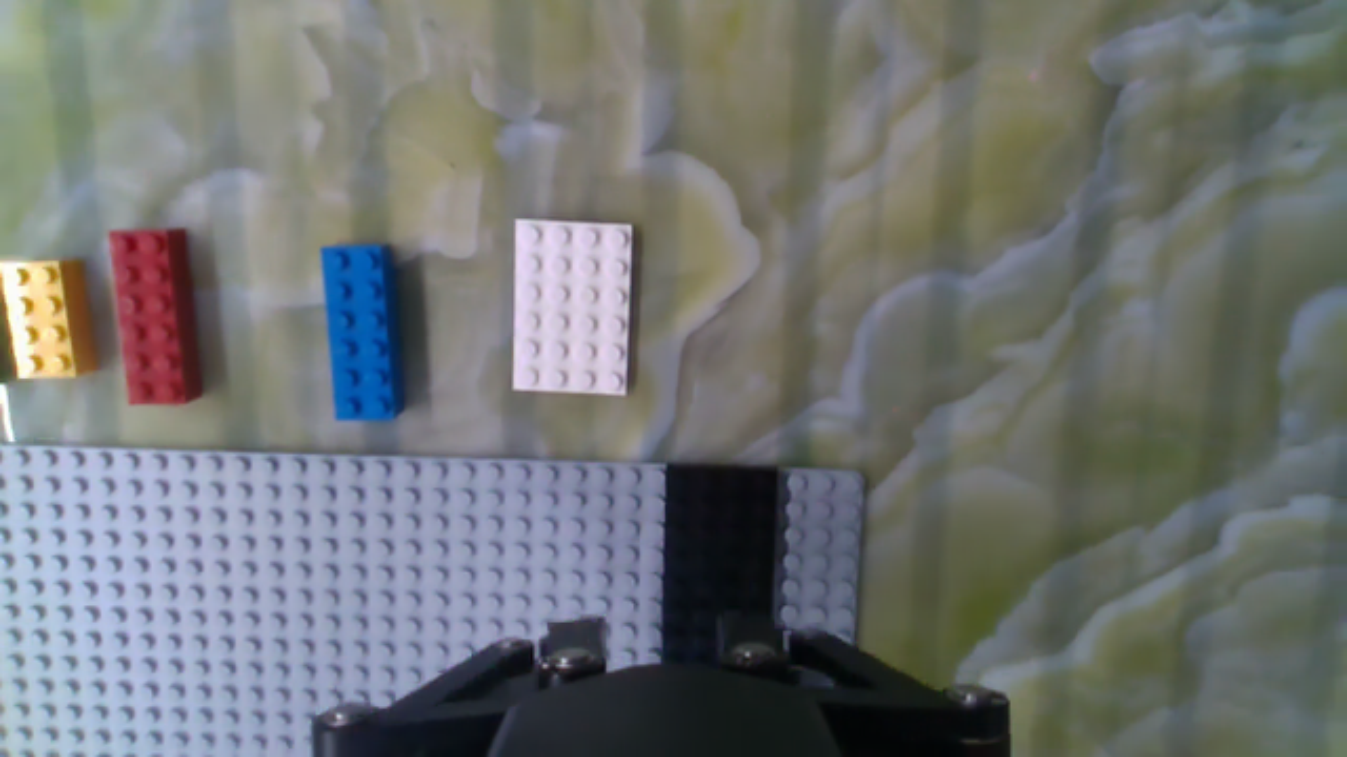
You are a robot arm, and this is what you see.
**For the baseplate at 245,587 to come late in a sideways sweep across the picture, which side should the sweep start on, right or left?**
right

**In an upside-down mirrored copy of this picture, flipped only top to bottom, which half holds the blue brick at 363,337: right or left?**
left

**In a coordinate system for this image where y increases upward, would the blue brick at 363,337 get a lower y value than the baseplate at 245,587?**
no

**Moving the blue brick at 363,337 which way, right or left, would make it more off-centre in the picture?**
left

